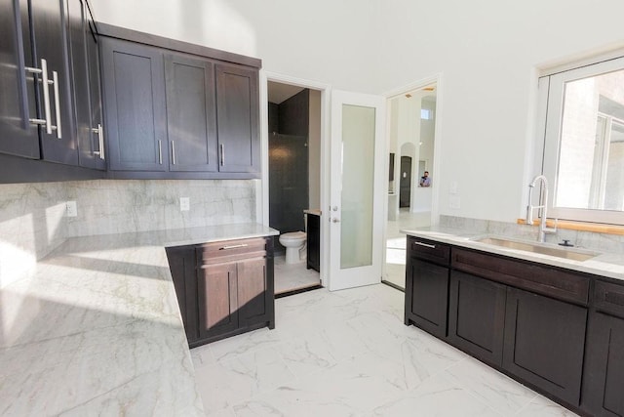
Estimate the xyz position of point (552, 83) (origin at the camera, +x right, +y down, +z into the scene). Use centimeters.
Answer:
(183, -95, 220)

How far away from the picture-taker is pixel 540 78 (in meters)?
2.24

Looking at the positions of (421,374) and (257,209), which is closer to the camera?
(421,374)

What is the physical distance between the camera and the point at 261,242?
244 centimetres

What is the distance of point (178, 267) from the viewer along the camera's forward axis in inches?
83.9

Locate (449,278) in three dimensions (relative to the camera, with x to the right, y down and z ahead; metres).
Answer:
(1.09, 0.55, 2.26)

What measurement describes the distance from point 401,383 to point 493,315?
0.79m

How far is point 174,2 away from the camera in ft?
8.32

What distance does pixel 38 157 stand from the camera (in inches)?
31.8

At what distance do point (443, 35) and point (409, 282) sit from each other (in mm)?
2412

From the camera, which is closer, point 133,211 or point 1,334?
point 1,334

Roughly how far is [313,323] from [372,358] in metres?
0.69

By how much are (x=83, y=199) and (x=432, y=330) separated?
120 inches

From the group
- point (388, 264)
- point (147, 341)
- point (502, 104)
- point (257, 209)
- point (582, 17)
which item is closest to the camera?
point (147, 341)

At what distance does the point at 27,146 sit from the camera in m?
0.74

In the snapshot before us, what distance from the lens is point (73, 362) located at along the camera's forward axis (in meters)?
0.77

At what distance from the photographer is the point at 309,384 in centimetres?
192

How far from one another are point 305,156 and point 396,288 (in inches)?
102

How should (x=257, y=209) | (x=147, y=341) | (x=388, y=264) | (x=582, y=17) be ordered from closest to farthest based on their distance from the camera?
(x=147, y=341) < (x=582, y=17) < (x=257, y=209) < (x=388, y=264)

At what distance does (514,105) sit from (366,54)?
1.98m

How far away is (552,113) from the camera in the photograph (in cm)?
222

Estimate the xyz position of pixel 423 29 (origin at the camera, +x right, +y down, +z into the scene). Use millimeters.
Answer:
(1172, -1873, 3021)

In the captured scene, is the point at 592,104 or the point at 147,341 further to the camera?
the point at 592,104
